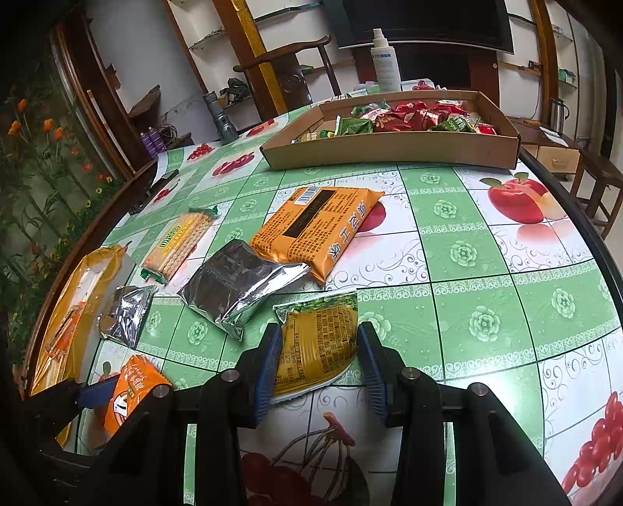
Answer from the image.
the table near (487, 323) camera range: 10.8 cm
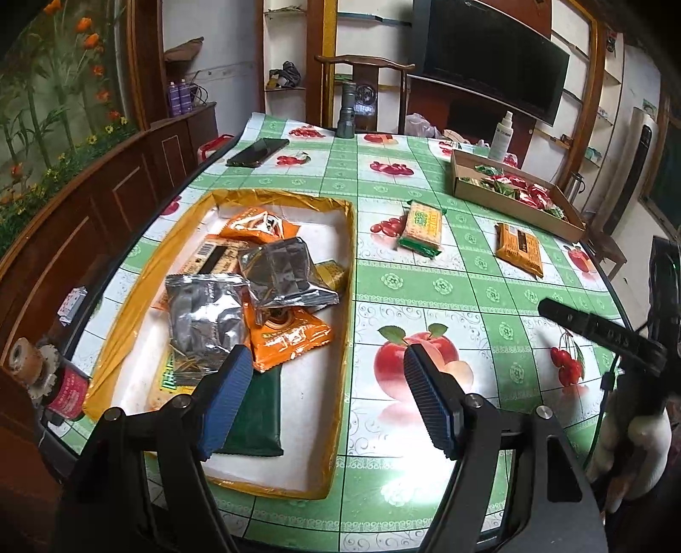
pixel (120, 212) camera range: 89.0 cm
